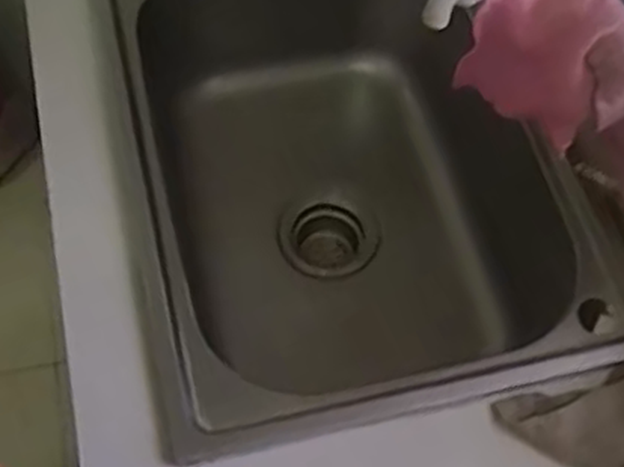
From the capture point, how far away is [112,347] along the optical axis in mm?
670

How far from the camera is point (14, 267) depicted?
5.151ft

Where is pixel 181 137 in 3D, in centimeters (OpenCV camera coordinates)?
(-15.5, -11.4, 101.5)

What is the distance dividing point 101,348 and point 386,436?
0.233m

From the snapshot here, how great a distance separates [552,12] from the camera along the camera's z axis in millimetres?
617

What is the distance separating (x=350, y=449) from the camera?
0.620 m

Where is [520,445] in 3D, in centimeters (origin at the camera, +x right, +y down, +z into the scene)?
(15.4, 15.6, 62.4)

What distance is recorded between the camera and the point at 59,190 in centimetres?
76.8

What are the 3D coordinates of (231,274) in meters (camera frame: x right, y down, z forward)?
(-0.090, 0.047, 0.953)

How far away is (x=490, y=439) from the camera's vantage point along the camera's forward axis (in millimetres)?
626

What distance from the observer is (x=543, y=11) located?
621 mm

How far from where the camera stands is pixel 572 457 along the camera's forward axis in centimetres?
61.7

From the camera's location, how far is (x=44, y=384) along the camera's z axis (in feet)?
5.020
